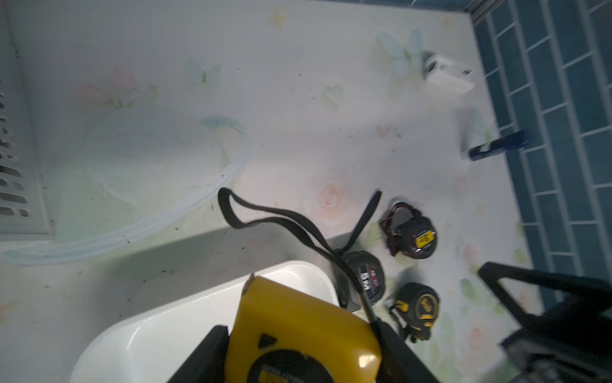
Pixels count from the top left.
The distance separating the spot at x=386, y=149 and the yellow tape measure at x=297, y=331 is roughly 14.0 inches.
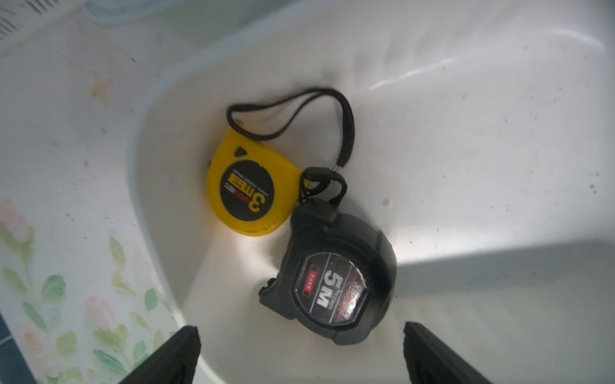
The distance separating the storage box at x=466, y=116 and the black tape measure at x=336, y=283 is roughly 4.4 inches.
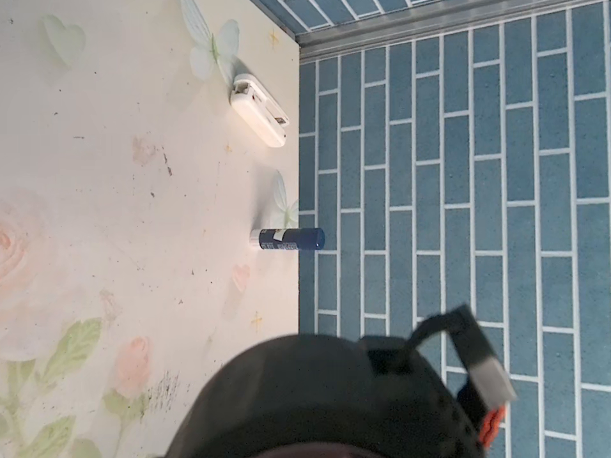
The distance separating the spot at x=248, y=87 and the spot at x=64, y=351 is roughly 12.8 inches.
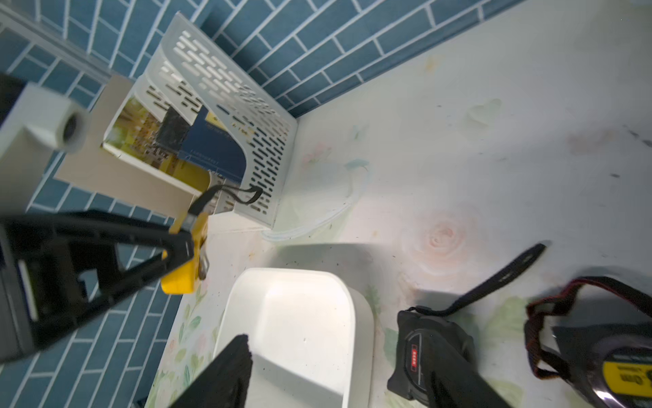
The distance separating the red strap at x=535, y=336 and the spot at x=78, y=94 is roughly 37.0 inches.
